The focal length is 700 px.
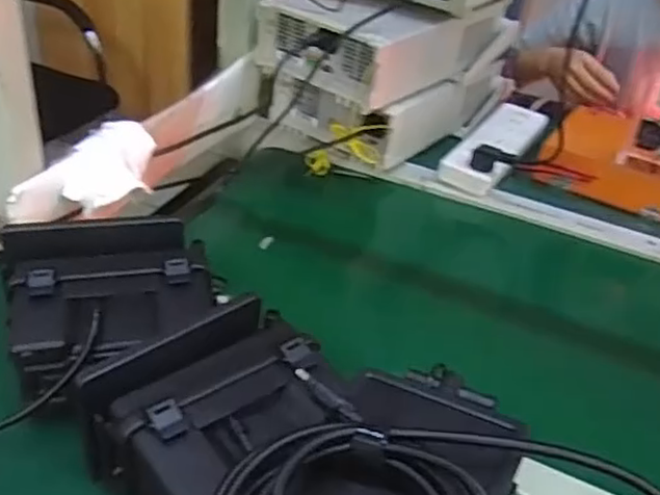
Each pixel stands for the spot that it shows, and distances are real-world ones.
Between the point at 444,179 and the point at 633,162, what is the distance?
0.825ft

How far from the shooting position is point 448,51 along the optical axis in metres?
0.995

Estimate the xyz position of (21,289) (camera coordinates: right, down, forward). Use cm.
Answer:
(-25.8, 3.5, 56.4)

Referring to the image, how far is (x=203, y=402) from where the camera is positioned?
0.492 meters

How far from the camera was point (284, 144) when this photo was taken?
1023mm

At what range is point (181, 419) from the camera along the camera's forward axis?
47.5cm

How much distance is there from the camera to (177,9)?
6.438 feet

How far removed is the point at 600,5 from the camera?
49.40 inches

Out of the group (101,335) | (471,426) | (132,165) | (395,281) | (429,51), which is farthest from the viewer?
(395,281)

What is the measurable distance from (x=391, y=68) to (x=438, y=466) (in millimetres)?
592

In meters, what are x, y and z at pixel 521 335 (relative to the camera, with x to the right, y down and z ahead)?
(0.271, 0.126, 1.026)

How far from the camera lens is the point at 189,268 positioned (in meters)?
0.604

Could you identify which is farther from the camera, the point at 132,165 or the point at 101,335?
the point at 132,165

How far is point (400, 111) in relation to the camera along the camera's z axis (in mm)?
939

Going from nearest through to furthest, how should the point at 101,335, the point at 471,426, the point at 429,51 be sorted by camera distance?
the point at 471,426, the point at 101,335, the point at 429,51

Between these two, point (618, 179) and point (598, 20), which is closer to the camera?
point (618, 179)

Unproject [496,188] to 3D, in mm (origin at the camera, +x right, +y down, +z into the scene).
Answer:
(227, -80, 987)

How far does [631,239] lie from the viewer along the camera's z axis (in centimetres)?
93.4

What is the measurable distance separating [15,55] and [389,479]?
49.7 cm

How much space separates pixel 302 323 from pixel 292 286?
0.064 meters

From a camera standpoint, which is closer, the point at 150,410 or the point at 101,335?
the point at 150,410

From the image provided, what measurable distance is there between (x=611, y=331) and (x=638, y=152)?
1.379 ft

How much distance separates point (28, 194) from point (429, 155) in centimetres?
59.0
